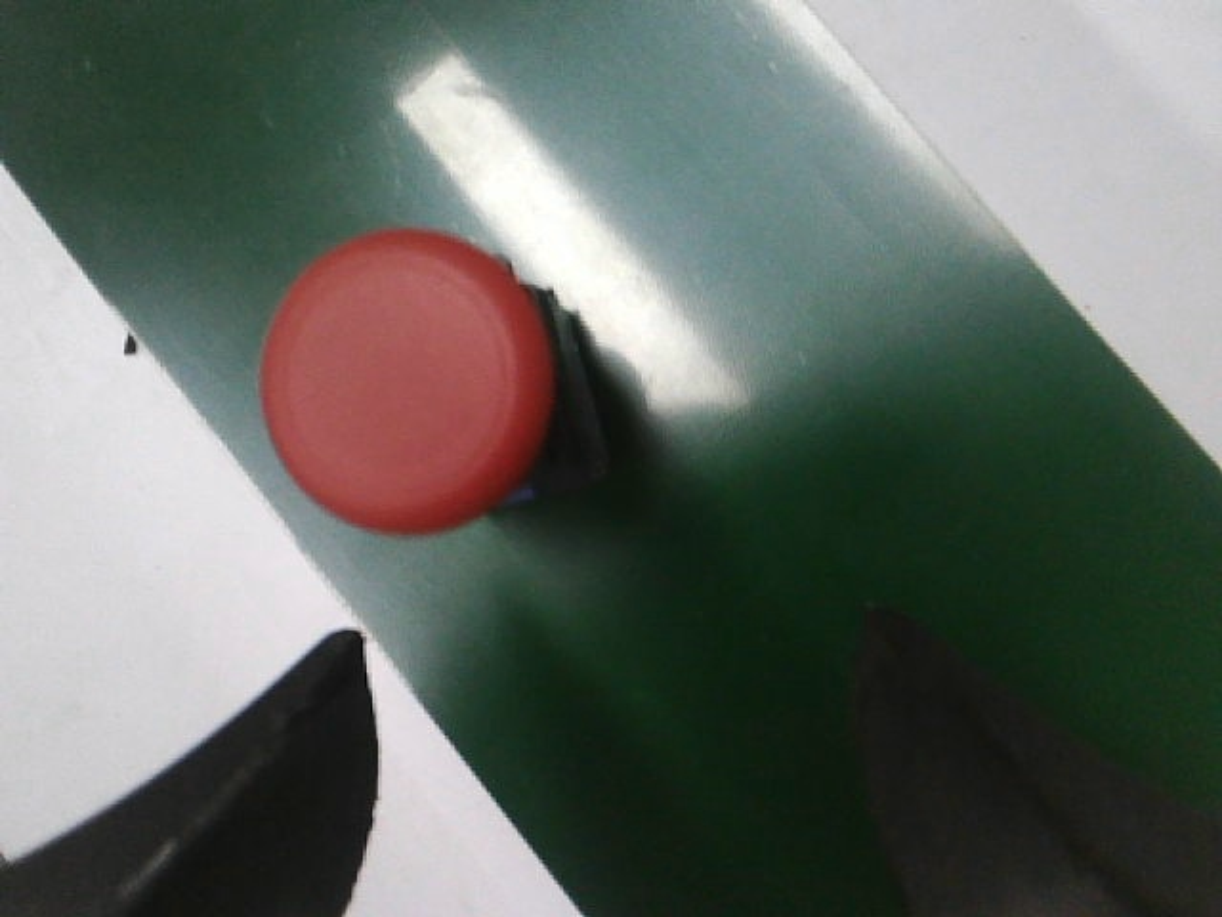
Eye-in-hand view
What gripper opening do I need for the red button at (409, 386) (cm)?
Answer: about 3.4 cm
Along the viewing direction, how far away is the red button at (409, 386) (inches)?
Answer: about 4.2 in
